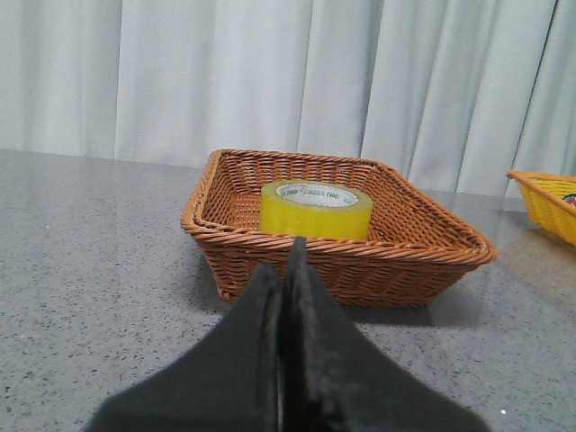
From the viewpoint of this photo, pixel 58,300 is 32.4 cm away.
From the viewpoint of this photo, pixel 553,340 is 34.3 cm away.
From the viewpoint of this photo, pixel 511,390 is 28.0 cm away.
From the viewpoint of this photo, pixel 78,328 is 29.3 cm away.
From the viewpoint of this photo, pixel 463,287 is 41.9 cm away.
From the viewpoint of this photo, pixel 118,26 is 70.8 cm away.
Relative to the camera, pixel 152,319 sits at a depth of 31.2 cm.
